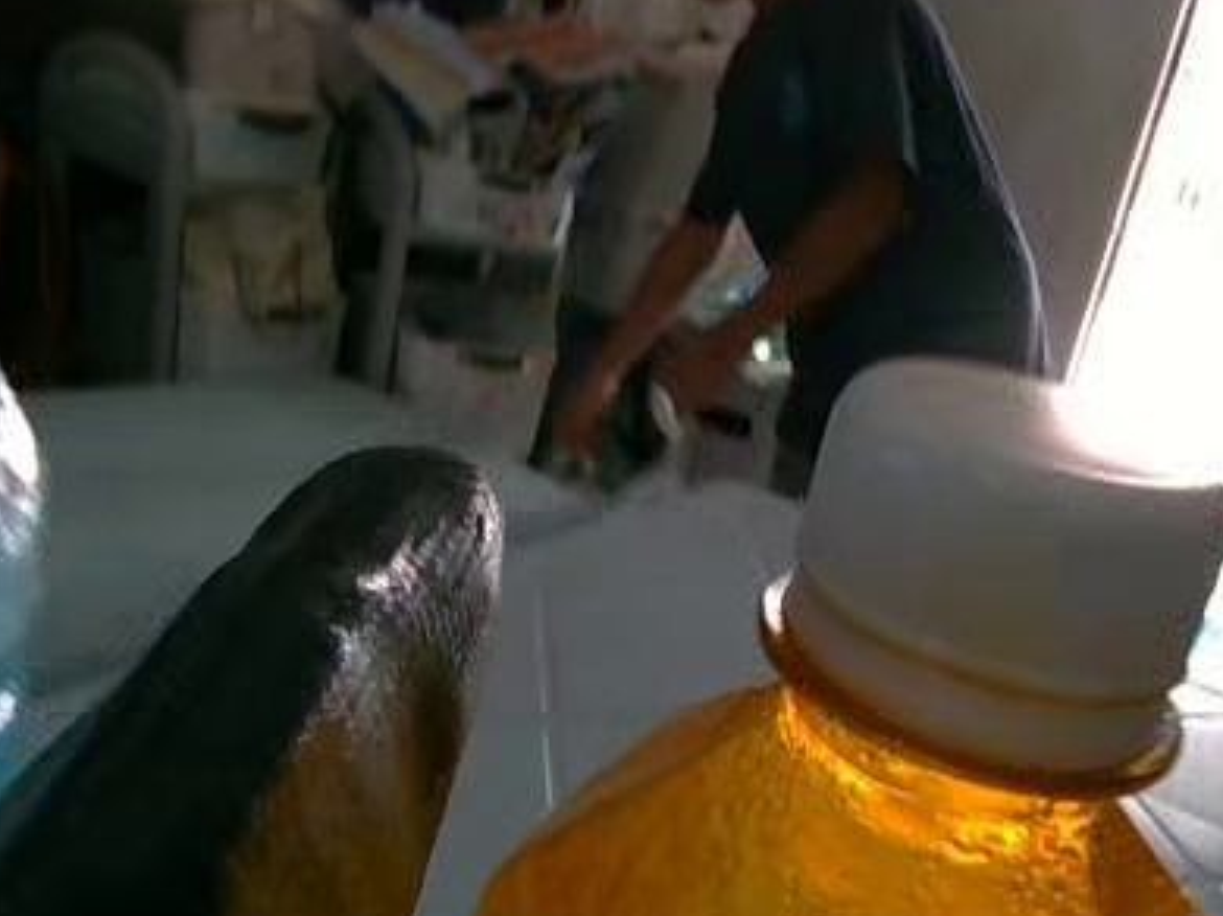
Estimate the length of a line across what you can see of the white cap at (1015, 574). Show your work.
Real size: about 2.5 cm
Edge pixels: (806, 497), (1194, 640)
Size in the image = sqrt((1194 - 806)^2 + (640 - 497)^2) = 414 px
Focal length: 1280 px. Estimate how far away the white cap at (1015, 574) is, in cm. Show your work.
Depth = focal length * real size / size in the image = 1280 * 2.5 / 414 = 7.7 cm
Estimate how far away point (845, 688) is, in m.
0.074
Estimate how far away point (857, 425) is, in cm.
8.3
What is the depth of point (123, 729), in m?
0.063
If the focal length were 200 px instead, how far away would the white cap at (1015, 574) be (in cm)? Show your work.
Depth = focal length * real size / size in the image = 200 * 2.5 / 414 = 1.2 cm
